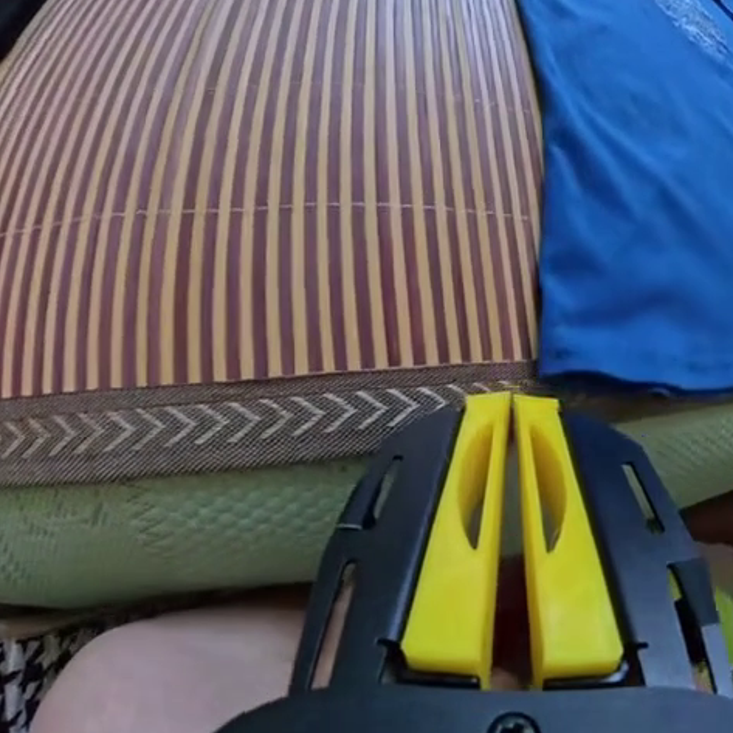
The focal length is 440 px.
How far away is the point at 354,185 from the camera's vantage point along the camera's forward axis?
31.2cm

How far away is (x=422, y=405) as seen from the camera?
286 mm

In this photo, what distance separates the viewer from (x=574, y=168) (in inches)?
13.38

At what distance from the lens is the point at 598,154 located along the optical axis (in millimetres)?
349

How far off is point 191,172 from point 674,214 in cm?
44.4

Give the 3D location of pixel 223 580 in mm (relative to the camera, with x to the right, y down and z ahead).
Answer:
(-121, 162, 318)

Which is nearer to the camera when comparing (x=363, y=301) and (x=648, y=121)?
(x=363, y=301)

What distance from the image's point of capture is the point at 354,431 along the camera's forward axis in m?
0.28

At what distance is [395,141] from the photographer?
323 millimetres

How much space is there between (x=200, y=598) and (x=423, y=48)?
523 mm

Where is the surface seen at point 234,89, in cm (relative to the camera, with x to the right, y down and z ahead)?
(-12.2, -22.4, 32.2)

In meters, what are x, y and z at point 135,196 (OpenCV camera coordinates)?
(-0.173, -0.121, 0.291)

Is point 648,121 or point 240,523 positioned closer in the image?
point 240,523

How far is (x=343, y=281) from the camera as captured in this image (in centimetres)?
29.8

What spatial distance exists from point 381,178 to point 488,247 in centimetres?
9.6

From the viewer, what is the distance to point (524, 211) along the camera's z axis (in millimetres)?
328

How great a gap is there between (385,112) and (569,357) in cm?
24.7

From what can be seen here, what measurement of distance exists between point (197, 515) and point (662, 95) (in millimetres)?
647

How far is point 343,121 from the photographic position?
1.055 ft

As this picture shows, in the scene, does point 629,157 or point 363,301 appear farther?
point 629,157

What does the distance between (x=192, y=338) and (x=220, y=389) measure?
0.125 feet
